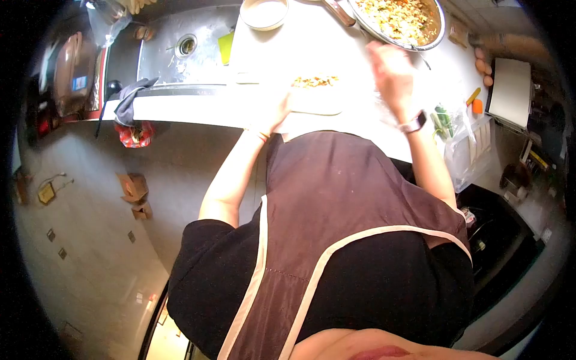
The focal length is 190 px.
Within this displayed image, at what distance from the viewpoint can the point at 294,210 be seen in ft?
0.720

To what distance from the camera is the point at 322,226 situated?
202mm

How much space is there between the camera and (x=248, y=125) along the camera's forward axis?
1.206 ft

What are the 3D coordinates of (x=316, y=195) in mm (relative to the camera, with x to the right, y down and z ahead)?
(29, 21, 236)

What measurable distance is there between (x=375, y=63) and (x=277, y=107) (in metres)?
0.214

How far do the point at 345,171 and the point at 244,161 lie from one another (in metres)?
0.199

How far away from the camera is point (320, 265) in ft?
0.561

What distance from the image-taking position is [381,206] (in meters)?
0.223

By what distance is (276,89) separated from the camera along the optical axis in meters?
0.360

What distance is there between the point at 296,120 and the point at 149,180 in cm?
155.4

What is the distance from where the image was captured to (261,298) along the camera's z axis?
14.4cm

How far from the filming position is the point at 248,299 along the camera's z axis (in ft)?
0.464

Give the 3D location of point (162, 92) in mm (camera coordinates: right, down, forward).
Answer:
(-402, -263, 412)

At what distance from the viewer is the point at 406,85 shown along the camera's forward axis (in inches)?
9.40

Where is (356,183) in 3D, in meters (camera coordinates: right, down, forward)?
(0.091, 0.007, 0.260)

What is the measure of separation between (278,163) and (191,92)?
0.337m

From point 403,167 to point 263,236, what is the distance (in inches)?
19.07
